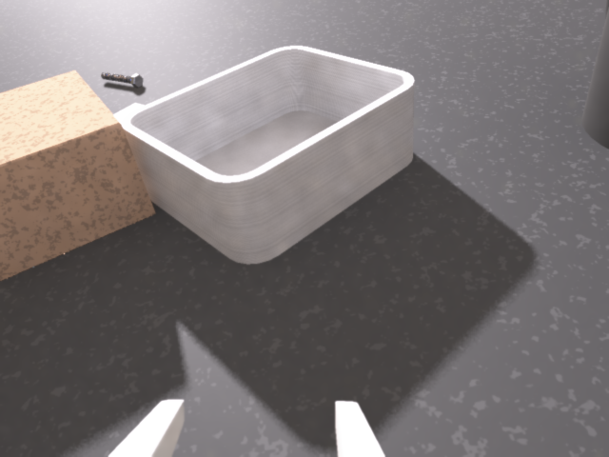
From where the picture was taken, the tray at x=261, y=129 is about 12.5 inches away.
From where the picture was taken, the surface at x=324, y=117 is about 12.6 inches away.
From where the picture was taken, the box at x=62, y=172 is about 8.9 inches away.
